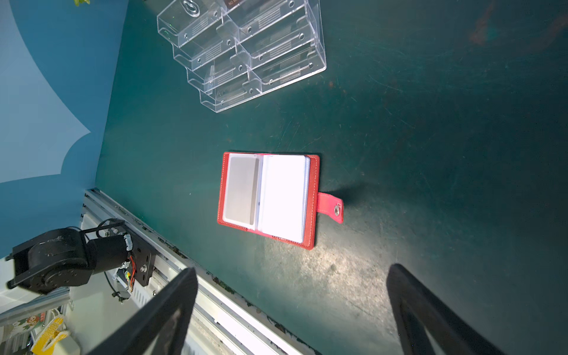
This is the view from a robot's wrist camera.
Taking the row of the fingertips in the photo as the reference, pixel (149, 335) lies below it.
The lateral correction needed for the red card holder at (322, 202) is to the right.
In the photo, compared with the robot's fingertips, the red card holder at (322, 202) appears higher.
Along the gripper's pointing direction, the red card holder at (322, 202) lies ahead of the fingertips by 132 millimetres.
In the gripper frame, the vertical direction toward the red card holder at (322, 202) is down.
